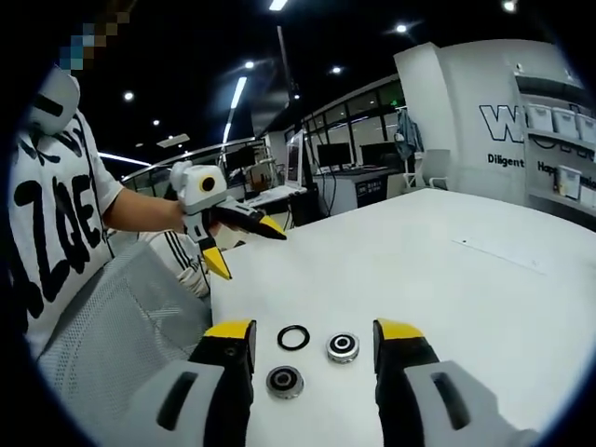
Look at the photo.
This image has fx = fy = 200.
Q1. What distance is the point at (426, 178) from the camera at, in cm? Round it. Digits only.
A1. 213

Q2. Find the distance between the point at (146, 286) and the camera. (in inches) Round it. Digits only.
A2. 9

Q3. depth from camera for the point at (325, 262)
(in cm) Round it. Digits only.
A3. 46

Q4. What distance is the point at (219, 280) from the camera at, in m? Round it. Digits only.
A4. 0.45

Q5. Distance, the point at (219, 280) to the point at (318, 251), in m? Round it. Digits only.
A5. 0.27

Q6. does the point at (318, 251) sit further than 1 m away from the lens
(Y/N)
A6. N

